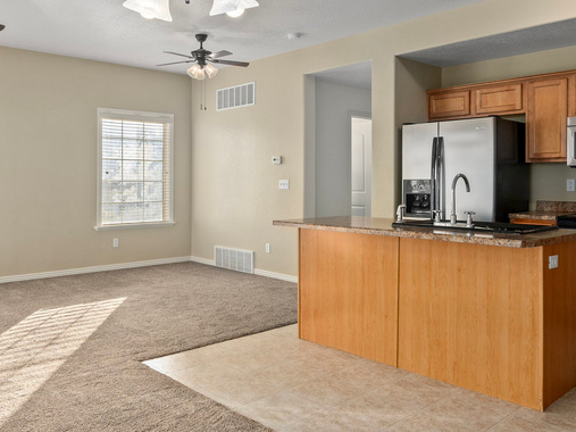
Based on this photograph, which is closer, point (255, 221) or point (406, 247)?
point (406, 247)

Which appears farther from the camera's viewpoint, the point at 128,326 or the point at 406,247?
the point at 128,326

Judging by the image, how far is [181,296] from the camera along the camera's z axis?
18.6ft

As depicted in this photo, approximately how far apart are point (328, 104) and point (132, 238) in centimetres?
324

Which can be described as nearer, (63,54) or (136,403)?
(136,403)

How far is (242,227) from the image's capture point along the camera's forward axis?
289 inches

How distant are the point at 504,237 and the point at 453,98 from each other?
3.11m

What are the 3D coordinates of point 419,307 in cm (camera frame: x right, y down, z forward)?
(81, 56, 349)

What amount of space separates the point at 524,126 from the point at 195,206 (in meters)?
4.56

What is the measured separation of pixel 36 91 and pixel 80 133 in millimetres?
736

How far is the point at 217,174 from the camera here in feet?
25.1

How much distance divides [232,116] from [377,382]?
4.87 metres

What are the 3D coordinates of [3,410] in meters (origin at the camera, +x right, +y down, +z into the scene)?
(-1.52, 1.04, 2.83)

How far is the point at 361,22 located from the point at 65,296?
4133mm

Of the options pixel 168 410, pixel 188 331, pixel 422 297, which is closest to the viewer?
pixel 168 410

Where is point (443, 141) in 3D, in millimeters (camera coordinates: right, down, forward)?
(1444, -710, 5201)

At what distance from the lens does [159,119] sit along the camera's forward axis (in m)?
7.66

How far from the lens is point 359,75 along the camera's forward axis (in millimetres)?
6684

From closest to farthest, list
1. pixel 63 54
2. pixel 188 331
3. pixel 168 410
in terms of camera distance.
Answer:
pixel 168 410, pixel 188 331, pixel 63 54

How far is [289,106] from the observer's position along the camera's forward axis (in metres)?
6.67

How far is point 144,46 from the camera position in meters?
6.12

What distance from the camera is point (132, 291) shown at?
230 inches

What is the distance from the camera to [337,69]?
20.4 ft
